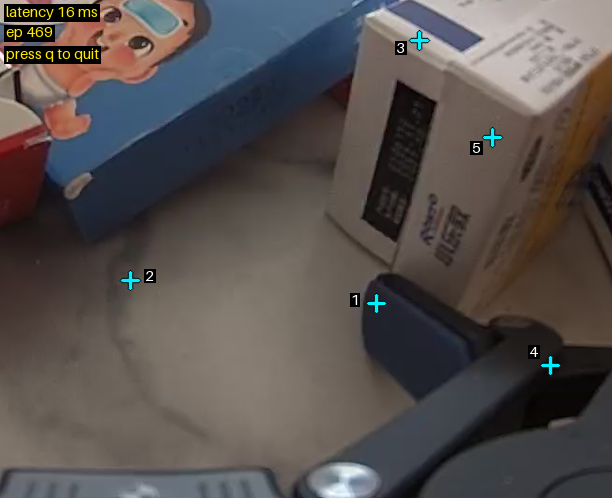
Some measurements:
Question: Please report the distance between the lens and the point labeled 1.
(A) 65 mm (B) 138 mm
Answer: (B)

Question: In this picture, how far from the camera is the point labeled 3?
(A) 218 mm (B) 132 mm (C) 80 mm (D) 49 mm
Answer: (B)

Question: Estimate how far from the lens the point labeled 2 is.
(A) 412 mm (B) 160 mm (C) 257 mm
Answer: (B)

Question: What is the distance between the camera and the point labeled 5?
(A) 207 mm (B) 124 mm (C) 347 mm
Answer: (B)

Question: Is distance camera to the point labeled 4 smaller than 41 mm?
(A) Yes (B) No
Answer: (B)

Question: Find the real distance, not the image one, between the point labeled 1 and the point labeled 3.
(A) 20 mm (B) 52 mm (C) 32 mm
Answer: (B)

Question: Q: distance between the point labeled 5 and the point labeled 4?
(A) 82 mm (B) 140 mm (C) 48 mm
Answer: (C)

